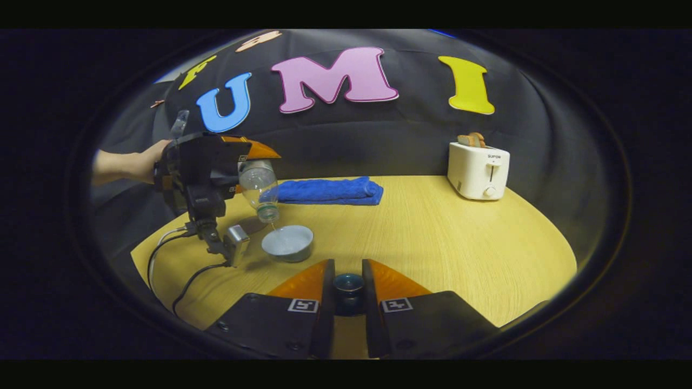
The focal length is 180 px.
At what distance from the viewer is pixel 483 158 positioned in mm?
289

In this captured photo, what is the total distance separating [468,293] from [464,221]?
20.1 centimetres

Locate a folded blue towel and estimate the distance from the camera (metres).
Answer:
(324, 190), 0.511 metres

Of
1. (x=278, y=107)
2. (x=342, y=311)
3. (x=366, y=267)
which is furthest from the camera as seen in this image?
(x=278, y=107)

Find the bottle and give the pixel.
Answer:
[259, 186]

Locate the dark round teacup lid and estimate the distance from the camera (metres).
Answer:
(348, 289), 0.106 metres

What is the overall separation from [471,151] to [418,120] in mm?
226

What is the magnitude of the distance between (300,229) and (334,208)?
17.9cm

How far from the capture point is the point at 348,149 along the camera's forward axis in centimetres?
58.4

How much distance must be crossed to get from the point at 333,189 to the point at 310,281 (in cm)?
42.8

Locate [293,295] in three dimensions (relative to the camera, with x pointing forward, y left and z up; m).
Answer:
(0.087, 0.027, -0.053)

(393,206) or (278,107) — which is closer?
(393,206)

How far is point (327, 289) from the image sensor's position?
0.318 ft

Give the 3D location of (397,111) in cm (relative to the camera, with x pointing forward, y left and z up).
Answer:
(44.4, -17.0, 34.6)

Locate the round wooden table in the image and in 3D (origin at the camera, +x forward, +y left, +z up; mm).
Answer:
(459, 243), at (263, -210, -64)

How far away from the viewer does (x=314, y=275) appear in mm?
115

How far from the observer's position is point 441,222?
330mm

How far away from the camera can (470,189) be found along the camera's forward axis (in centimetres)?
36.3

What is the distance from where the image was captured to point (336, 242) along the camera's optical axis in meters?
0.33

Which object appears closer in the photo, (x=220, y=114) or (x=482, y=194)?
(x=482, y=194)

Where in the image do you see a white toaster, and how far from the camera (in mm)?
(478, 170), 317 mm

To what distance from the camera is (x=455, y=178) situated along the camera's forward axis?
0.45m
